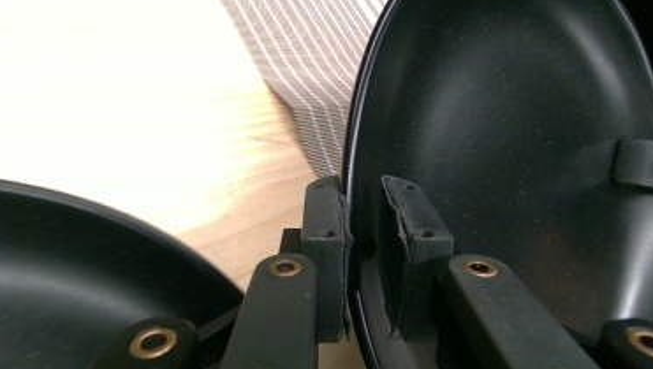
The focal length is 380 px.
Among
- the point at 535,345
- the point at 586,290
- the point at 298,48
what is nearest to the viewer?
the point at 535,345

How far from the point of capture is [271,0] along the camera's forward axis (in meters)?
0.290

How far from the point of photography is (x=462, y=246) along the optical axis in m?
0.162

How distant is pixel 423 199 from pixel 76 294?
12.0 centimetres

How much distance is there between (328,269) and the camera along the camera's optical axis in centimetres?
7.9

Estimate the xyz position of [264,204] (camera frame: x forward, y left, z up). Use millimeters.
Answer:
(195, 31, -10)

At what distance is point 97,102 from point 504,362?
19.1 centimetres

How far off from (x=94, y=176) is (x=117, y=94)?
0.155 ft

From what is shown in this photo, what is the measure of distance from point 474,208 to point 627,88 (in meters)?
0.120

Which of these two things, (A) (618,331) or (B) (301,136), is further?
(B) (301,136)

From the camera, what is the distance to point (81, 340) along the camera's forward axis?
4.92 inches

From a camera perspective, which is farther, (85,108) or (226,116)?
(226,116)

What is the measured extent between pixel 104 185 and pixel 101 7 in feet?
0.357

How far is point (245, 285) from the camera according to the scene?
6.63 inches

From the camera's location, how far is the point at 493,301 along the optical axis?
62 mm

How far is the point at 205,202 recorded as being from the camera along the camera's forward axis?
0.587 feet

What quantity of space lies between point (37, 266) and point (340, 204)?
10.6cm

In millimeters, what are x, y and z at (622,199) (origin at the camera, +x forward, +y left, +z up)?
(200, -157, -8)

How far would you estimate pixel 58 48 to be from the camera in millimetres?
181

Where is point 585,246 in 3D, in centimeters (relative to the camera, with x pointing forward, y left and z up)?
(18.9, -13.0, -3.1)

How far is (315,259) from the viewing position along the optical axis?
0.257 feet

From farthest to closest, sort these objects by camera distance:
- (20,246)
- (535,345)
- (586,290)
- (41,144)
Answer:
(586,290) → (41,144) → (20,246) → (535,345)

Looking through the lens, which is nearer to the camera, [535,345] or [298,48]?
[535,345]
